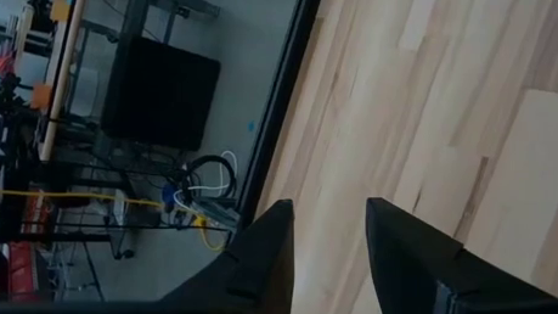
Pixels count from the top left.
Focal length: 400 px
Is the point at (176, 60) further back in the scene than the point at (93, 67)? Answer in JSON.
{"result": false}
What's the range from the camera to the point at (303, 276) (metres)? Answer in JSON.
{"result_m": 0.40}
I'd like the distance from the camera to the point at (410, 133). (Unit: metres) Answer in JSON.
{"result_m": 0.32}
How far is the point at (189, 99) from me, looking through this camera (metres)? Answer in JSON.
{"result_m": 2.44}
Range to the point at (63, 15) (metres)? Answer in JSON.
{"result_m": 2.33}
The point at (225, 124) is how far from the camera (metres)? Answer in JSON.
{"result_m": 2.34}
